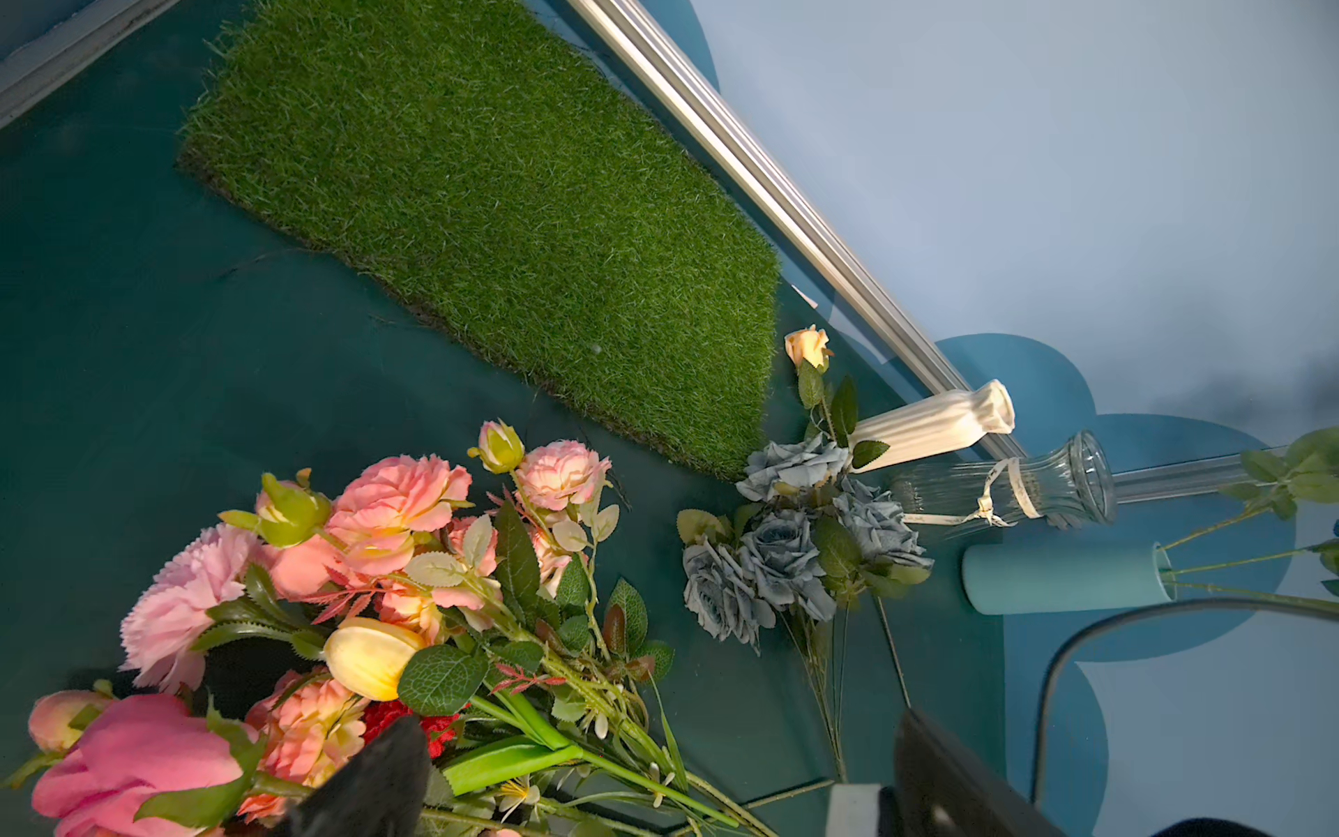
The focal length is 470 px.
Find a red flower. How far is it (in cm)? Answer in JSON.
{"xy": [443, 727], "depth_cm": 23.6}
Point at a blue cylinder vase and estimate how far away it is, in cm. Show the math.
Pixel: (1057, 577)
Opposite edges: (1066, 544), (1069, 610)
Span in the image = sqrt((1069 - 1066)^2 + (610 - 544)^2) = 66 px
True span: about 8.1 cm
Depth = focal length * true span / span in the image = 470 * 8.1 / 66 = 57.7 cm
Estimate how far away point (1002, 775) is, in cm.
66.7
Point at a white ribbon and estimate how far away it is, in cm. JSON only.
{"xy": [983, 513], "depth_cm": 53.0}
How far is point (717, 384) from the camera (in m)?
0.471
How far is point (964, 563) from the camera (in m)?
0.696
